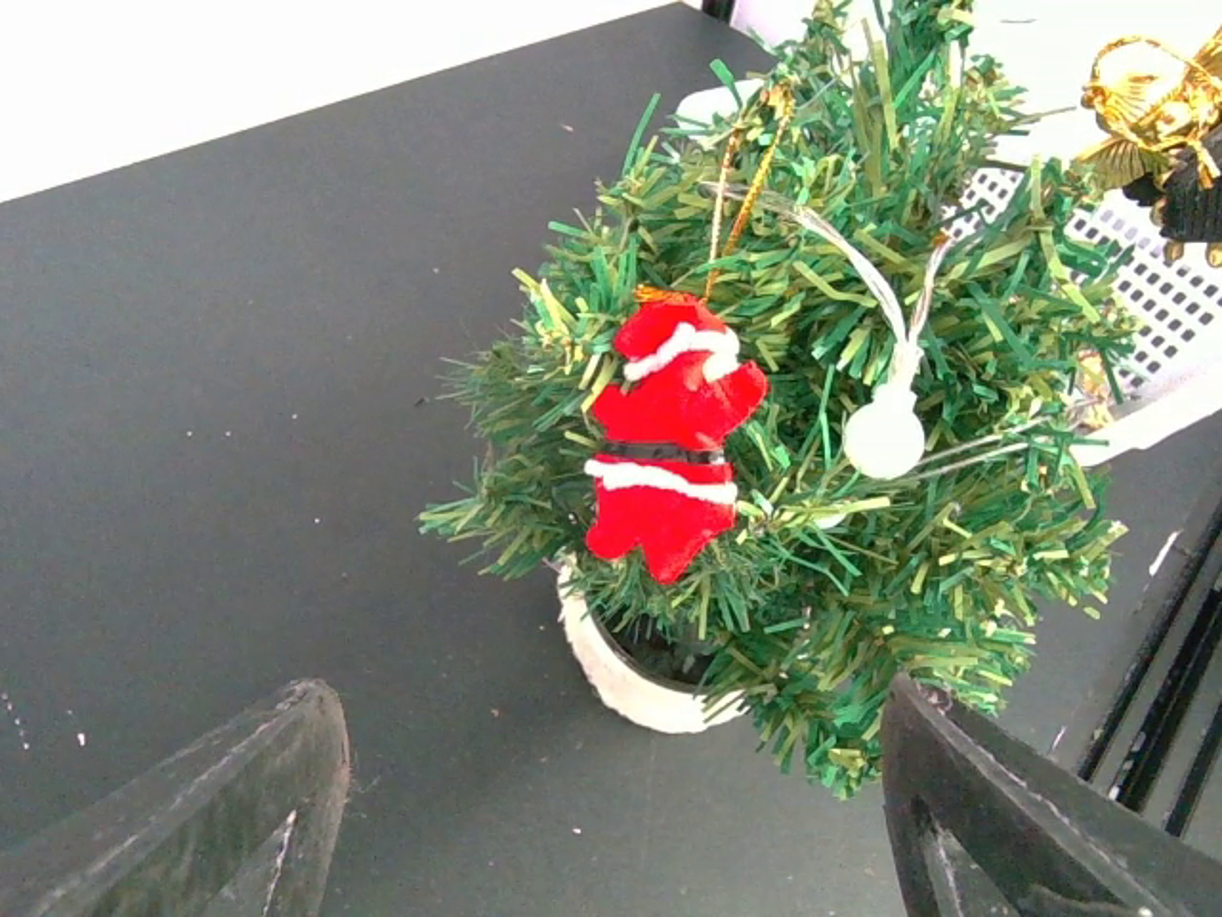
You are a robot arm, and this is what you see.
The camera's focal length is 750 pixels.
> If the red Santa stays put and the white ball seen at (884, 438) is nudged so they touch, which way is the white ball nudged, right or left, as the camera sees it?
left
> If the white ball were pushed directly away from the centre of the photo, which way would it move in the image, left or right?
right
